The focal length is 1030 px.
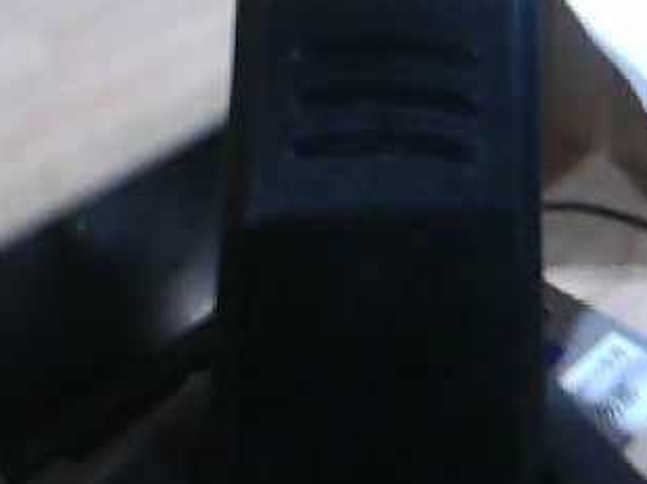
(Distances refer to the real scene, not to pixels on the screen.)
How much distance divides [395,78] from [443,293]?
0.021 metres

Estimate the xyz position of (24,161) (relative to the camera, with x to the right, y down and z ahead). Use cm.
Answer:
(-6.8, -1.8, 24.0)

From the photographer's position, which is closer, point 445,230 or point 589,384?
point 445,230

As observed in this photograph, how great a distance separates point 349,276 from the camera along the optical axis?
0.319 feet

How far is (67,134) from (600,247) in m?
0.496

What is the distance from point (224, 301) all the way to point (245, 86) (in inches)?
0.84

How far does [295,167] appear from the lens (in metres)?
0.098

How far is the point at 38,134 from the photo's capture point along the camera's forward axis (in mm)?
244

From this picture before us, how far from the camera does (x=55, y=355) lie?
0.582m

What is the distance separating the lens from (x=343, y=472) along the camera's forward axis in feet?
0.312

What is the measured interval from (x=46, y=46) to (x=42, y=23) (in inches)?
0.58

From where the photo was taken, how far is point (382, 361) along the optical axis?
96 millimetres

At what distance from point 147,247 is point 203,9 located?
12.95 inches

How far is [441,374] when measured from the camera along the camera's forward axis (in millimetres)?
96

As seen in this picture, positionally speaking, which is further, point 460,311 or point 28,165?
point 28,165

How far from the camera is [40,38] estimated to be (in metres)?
0.280

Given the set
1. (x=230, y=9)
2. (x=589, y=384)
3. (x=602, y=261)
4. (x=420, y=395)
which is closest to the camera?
(x=420, y=395)

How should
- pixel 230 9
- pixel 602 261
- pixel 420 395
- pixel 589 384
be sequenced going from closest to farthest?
pixel 420 395 < pixel 230 9 < pixel 589 384 < pixel 602 261

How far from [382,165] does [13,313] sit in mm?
496

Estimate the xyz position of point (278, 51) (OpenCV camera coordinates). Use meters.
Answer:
(-0.004, -0.019, 0.101)

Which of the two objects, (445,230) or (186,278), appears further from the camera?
(186,278)

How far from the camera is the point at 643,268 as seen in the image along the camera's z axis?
656 mm

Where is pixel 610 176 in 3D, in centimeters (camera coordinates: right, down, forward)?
(20.5, -4.7, 73.0)
